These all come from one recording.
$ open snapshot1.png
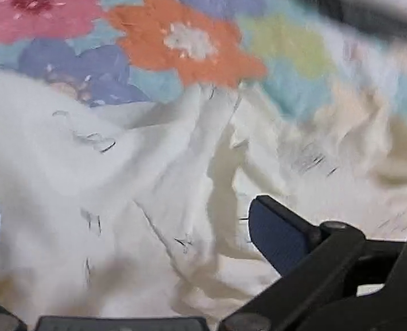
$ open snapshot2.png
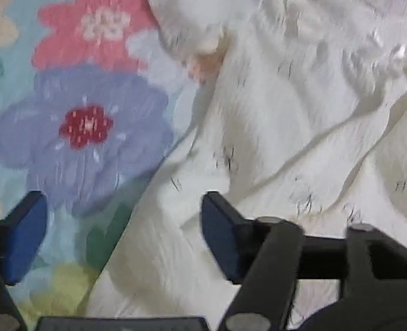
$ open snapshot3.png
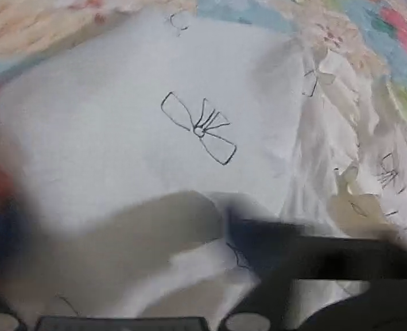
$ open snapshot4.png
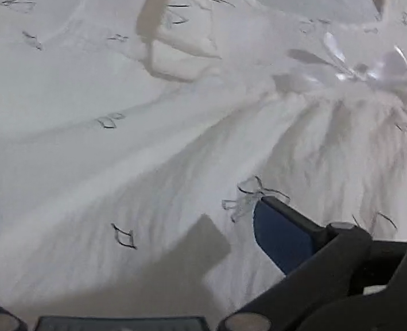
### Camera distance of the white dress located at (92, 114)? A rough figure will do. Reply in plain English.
Roughly 21 centimeters from the viewpoint.

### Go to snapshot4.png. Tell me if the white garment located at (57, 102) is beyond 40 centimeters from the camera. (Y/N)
N

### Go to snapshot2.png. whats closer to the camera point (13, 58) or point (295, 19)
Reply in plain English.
Point (13, 58) is closer.

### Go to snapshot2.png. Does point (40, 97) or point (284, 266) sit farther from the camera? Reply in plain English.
That's point (40, 97).

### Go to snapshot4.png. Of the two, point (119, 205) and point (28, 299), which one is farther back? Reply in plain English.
Point (119, 205), I'd say.

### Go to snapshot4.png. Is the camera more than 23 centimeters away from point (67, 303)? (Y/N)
N

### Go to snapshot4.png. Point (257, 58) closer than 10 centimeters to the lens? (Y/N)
N

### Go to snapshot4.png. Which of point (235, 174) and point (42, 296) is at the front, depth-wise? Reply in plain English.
Should be point (42, 296).

